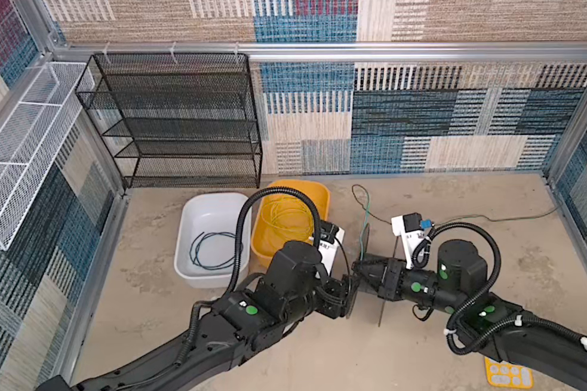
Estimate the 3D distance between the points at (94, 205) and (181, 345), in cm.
78.3
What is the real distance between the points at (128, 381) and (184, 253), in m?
0.589
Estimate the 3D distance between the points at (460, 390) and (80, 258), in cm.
89.5
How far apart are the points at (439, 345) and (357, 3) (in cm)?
71.7
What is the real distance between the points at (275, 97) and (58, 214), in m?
0.552
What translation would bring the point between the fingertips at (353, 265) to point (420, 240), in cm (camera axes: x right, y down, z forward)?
10.6, -4.6, -5.7
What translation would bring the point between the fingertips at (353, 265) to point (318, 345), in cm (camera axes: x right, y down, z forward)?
-6.3, 17.9, 13.4
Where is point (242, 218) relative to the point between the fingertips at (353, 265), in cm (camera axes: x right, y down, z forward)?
-17.0, -8.3, -15.9
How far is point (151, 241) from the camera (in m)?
1.118
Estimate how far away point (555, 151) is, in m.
1.235
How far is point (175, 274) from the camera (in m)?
0.964
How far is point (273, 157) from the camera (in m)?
1.228
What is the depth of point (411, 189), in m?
1.216
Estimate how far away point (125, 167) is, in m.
1.226
